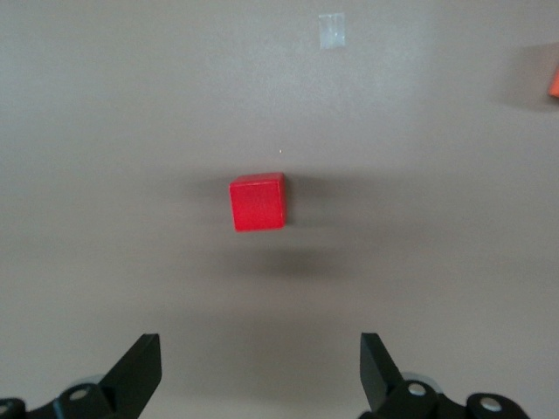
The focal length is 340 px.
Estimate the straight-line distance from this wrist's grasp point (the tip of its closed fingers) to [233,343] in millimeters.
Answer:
289

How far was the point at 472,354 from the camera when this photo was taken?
1.345 ft

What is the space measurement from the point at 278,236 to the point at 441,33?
26.0 cm

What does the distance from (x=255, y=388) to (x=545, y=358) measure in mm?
360

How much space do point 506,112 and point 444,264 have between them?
0.170 metres

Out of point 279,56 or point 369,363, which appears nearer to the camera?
point 369,363

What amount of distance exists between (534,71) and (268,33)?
0.258 metres

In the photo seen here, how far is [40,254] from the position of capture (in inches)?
16.34

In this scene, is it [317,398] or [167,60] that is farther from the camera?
[317,398]

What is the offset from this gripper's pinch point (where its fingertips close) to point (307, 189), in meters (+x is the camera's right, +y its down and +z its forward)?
(0.038, -0.088, 0.206)

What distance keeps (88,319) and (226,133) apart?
0.997 feet

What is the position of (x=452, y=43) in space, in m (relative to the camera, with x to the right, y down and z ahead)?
(0.162, -0.163, 0.321)

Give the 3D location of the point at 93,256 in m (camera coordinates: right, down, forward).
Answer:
(-0.230, 0.052, 0.410)

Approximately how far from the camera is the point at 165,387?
0.456 metres

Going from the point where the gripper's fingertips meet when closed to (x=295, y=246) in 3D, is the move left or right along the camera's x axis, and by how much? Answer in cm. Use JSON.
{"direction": "right", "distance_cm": 2.6}

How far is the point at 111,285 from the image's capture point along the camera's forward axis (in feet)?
1.377

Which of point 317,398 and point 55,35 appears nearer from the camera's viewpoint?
point 55,35

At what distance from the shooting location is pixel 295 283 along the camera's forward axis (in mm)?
401

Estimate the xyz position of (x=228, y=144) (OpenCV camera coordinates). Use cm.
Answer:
(-5.8, -7.4, 36.3)

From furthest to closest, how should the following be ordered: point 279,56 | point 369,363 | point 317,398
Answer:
point 317,398 > point 279,56 > point 369,363

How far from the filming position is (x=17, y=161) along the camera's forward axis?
15.11 inches

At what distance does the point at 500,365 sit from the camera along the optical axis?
1.350 feet

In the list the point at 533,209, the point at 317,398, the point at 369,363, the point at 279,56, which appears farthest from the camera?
the point at 317,398

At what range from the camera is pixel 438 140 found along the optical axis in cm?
34.6

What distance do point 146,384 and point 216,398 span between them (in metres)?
0.369

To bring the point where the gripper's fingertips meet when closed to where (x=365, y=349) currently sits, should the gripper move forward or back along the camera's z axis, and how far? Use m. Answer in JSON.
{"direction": "back", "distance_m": 0.026}

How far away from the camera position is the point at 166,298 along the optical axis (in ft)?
1.374
